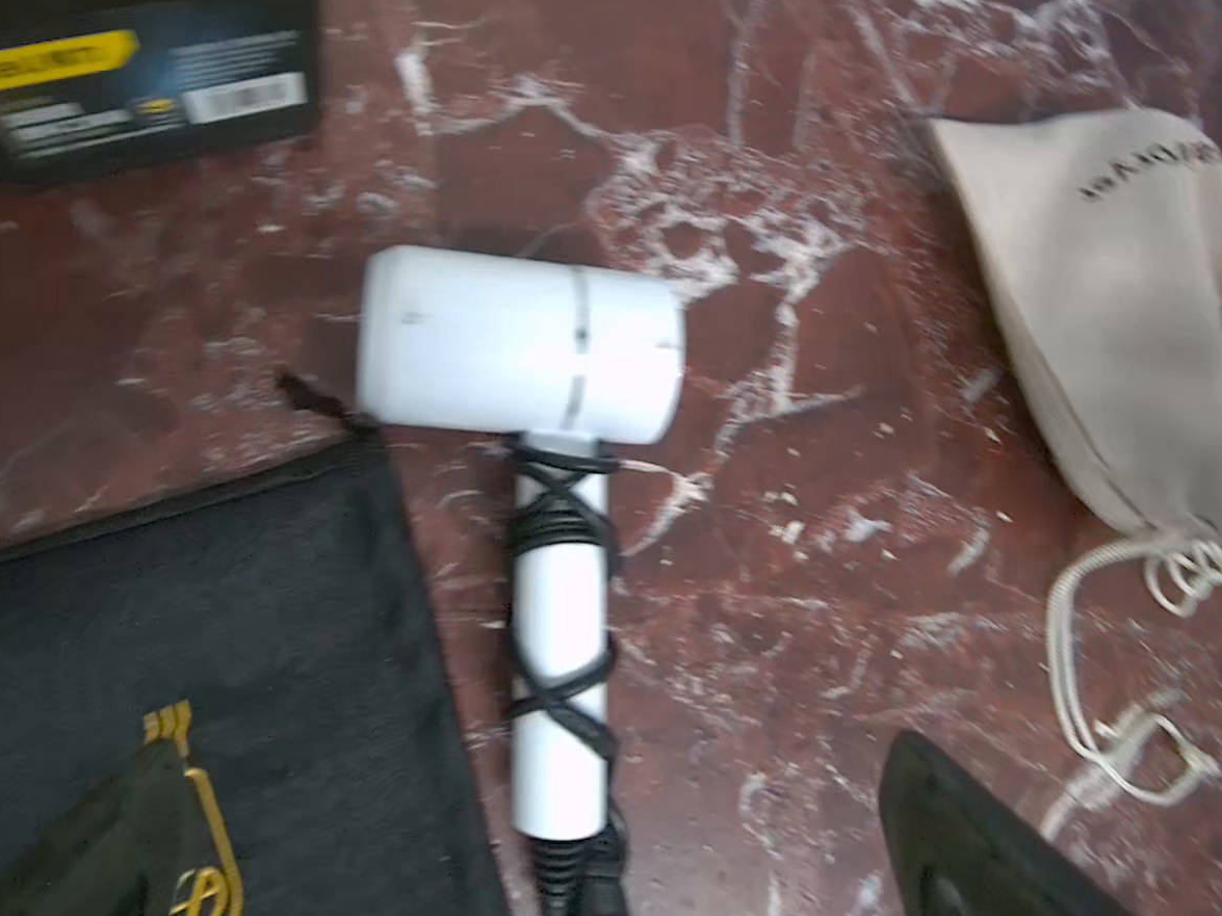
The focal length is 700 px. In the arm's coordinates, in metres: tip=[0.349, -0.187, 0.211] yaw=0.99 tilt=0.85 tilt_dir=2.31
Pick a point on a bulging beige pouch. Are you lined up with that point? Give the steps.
Bulging beige pouch: pixel (1134, 318)
Spot straight below the gripper: (398, 682)
Offset right in the picture ≈ 0.330 m
Offset up in the picture ≈ 0.148 m
Picture right, in the arm's axes = (cos(yaw), sin(yaw)) = (cos(0.99), sin(0.99)) = (0.549, 0.836)
Picture up, in the arm's axes = (-sin(yaw), cos(yaw)) = (-0.836, 0.549)
Move = offset right × picture right + offset up × picture up = 0.330 × (0.549, 0.836) + 0.148 × (-0.836, 0.549) = (0.057, 0.357) m
Target = tip + move = (0.349, -0.187) + (0.057, 0.357) = (0.406, 0.170) m
Distance to move = √(0.057² + 0.357²) = 0.362 m
Lined up (within 0.02 m)? 0.362 ≥ 0.02, so no
